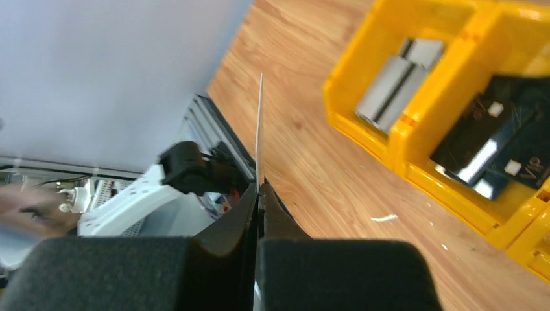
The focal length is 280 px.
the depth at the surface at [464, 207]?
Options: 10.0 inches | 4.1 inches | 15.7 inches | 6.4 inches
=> 10.0 inches
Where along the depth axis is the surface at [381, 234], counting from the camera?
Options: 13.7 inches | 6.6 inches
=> 13.7 inches
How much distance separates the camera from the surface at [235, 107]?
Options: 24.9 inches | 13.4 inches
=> 24.9 inches
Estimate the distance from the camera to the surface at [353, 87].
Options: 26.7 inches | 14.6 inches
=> 14.6 inches
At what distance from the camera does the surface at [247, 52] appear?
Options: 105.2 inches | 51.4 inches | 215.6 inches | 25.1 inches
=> 25.1 inches
